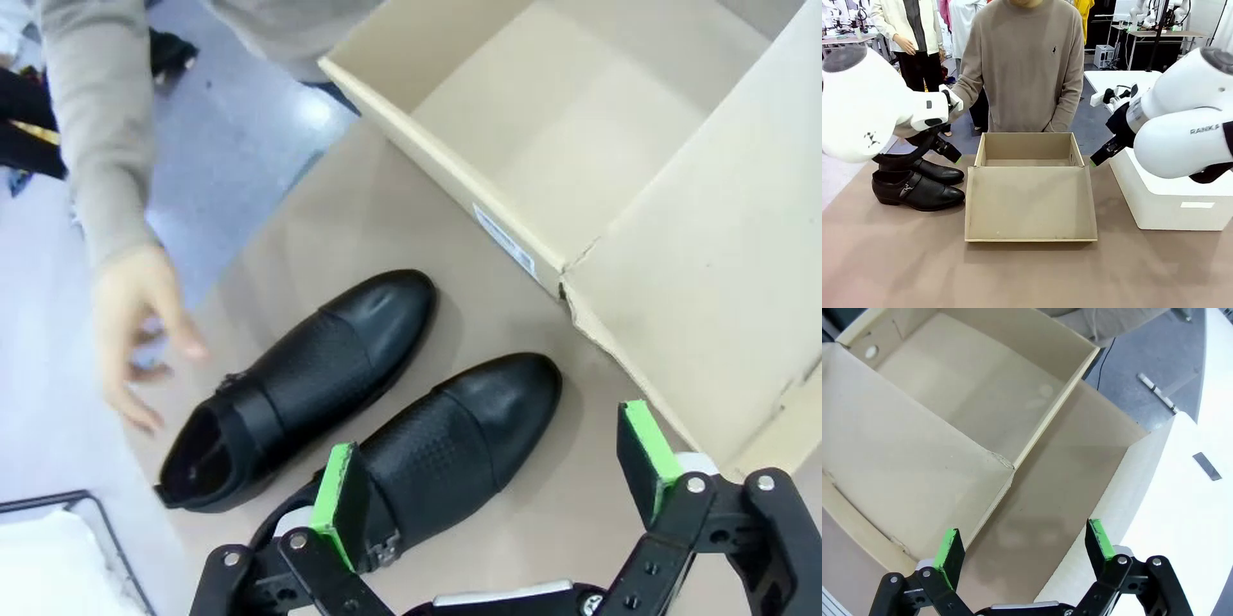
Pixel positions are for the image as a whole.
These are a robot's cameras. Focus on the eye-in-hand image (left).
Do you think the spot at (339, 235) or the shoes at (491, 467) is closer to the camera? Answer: The shoes at (491, 467)
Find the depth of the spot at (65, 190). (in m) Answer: 2.109 m
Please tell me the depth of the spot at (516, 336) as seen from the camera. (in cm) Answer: 33.8 cm
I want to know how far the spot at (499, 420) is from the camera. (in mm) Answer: 297 mm
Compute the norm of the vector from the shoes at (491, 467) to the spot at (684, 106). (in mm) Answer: 316 mm
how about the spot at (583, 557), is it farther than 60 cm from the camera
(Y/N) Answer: N
